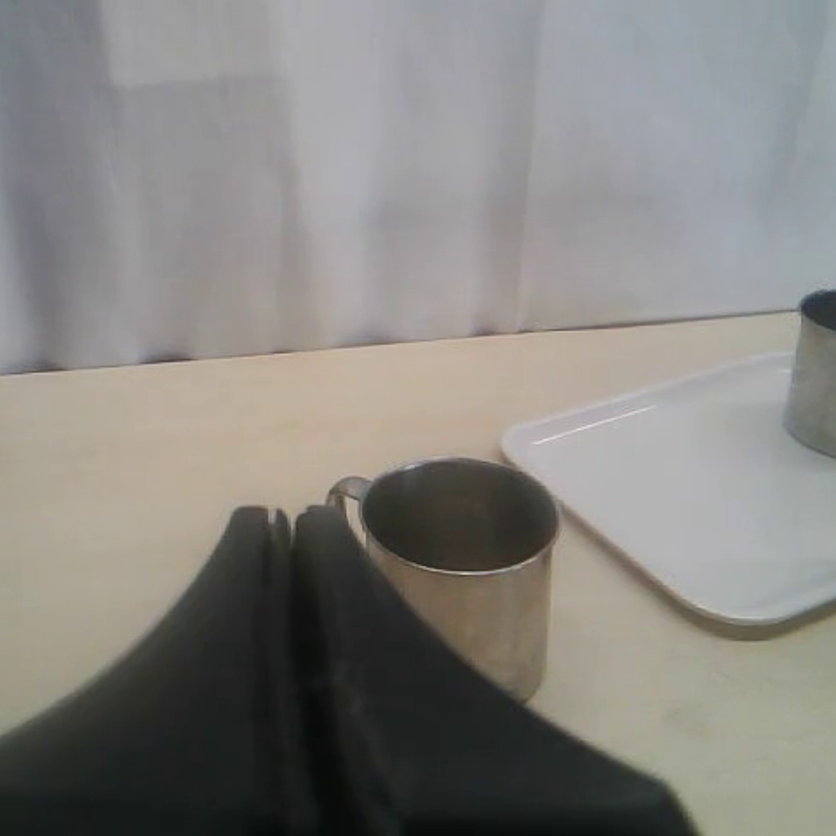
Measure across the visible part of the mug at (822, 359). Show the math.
True size ~ 9.6 cm
Edges: (822, 291), (822, 451)
Size in pixels = 451 - 291 = 160 px
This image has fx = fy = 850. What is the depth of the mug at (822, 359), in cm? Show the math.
Distance from the camera = focal length * true size / size in pixels = 850 * 9.6 / 160 = 51.0 cm
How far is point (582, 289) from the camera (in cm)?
66.9
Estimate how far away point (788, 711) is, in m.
0.35
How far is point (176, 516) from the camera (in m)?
0.50
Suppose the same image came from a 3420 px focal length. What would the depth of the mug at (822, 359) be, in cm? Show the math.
Distance from the camera = focal length * true size / size in pixels = 3420 * 9.6 / 160 = 205.2 cm
